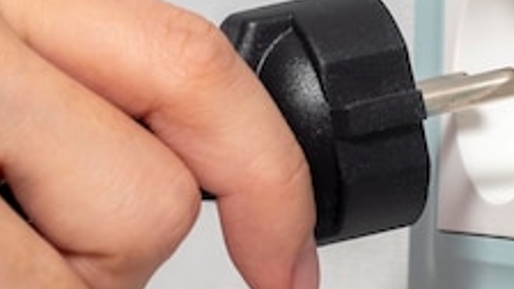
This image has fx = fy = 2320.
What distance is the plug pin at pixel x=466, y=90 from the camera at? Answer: The camera is 13.7 in from the plug pin at pixel x=466, y=90.
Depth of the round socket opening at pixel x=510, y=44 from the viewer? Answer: Roughly 14.2 in from the viewpoint.
